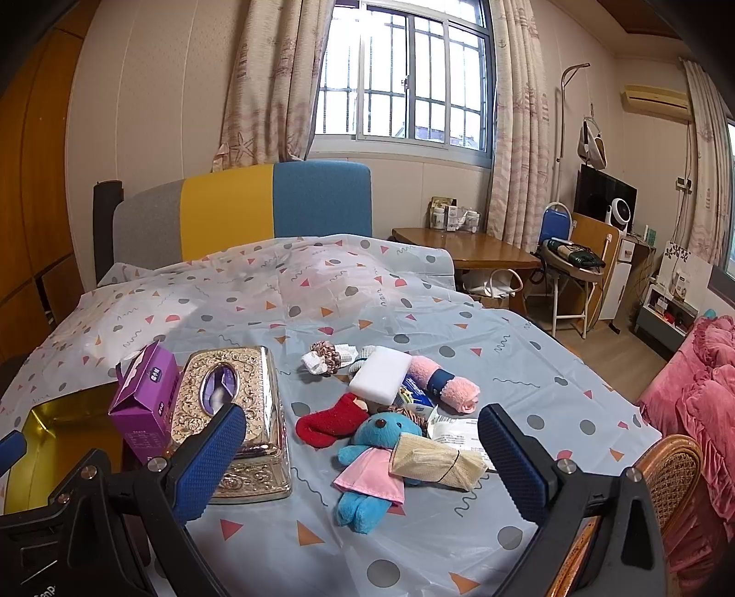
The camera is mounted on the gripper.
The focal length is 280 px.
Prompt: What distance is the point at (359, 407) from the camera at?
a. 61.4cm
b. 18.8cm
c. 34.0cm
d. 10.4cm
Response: c.

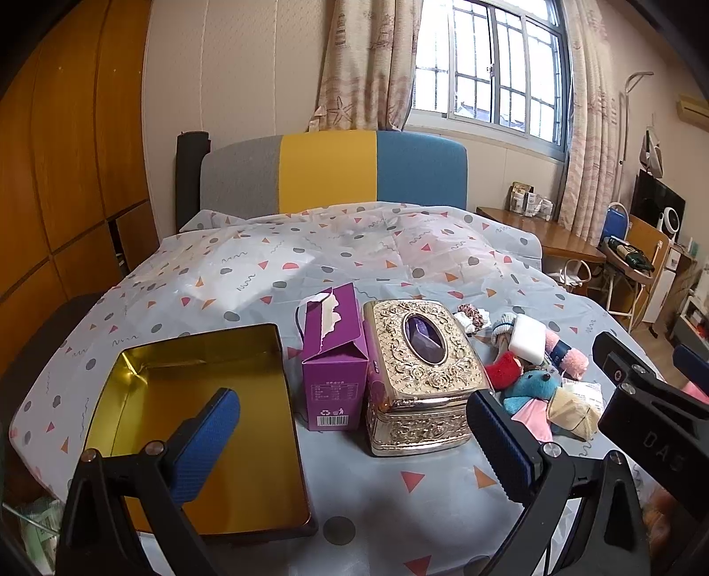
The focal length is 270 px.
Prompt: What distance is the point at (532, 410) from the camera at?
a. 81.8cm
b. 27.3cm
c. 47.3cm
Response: b.

